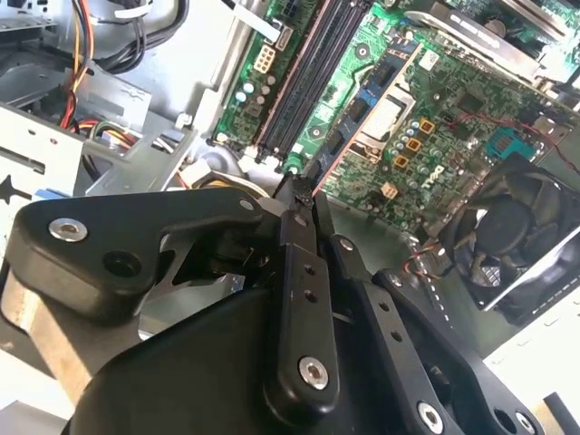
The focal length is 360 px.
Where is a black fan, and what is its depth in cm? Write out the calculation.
Pixel: (517, 236)
Edge pixels: (473, 300), (568, 187)
Apparent size = √((568 − 473)² + (300 − 187)²) = 148 px
True size ≈ 9.5 cm
Distance = focal length × true size / apparent size = 360 × 9.5 / 148 = 23.1 cm
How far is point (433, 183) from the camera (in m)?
0.349
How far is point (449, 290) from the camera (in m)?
0.311
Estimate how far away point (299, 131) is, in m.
0.315
